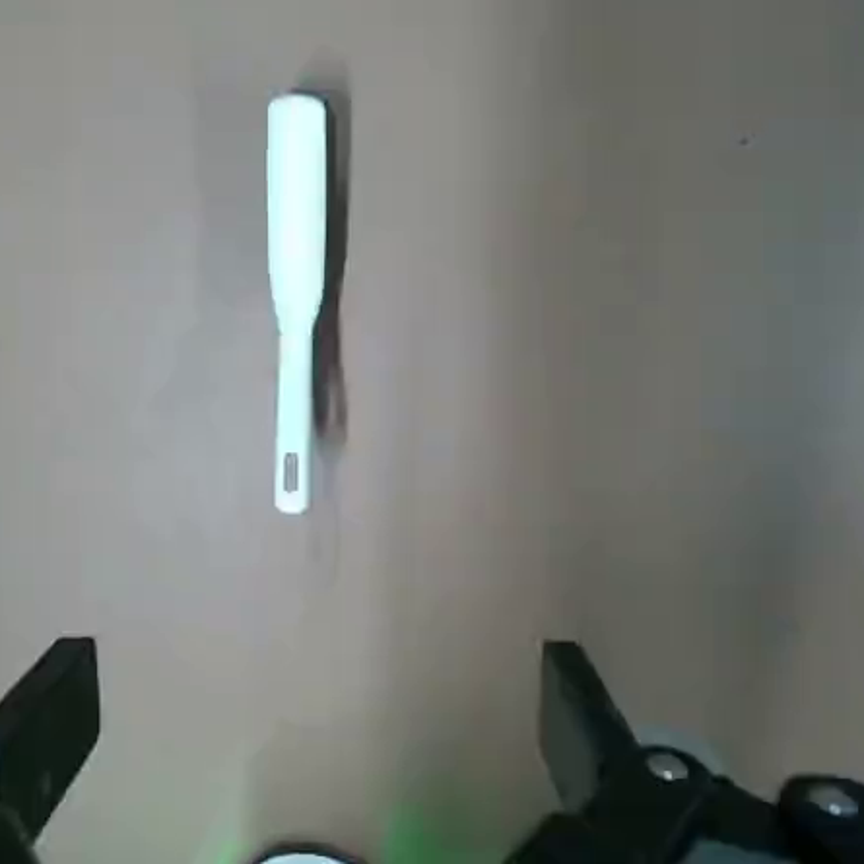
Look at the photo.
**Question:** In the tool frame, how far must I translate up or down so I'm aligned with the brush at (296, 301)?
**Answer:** The up/down offset of the brush at (296, 301) from the tool axis, in the gripper frame, is 7.7 centimetres up.

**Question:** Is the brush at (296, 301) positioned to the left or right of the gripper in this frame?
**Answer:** Compared with the jaws, the brush at (296, 301) is off to the left.

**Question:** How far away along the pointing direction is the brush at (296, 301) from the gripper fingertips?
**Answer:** In the pointing direction, the distance still to close between the jaws and the brush at (296, 301) is 37.1 centimetres.

